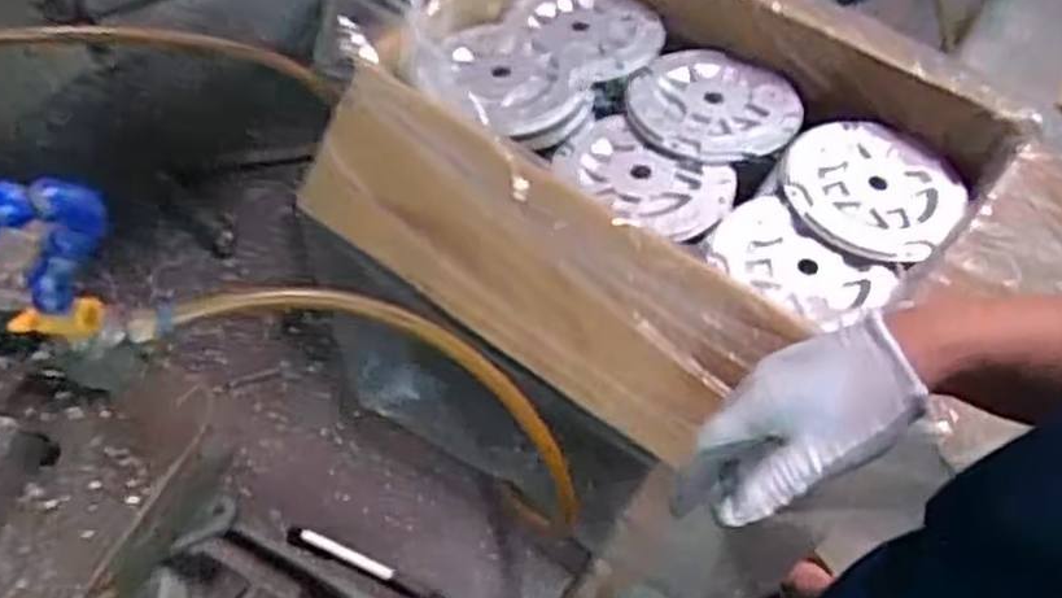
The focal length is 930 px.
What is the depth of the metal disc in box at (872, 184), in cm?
69.4
